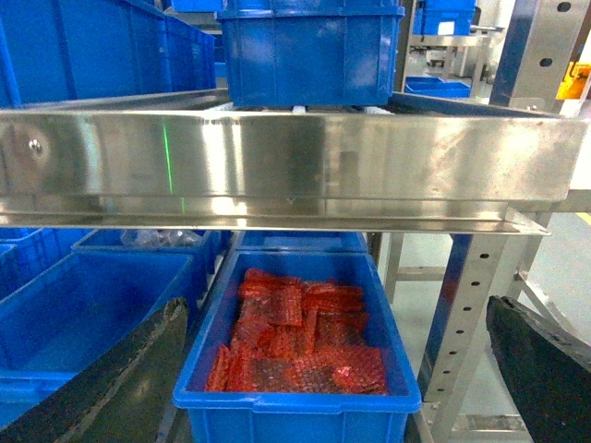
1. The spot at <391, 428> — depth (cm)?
roughly 52.3 cm
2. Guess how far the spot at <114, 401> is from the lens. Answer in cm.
roughly 6.7 cm
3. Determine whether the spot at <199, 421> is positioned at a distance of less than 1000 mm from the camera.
yep
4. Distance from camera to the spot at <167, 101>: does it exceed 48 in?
nope
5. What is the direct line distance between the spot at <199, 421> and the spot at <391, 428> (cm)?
roughly 27.3 cm
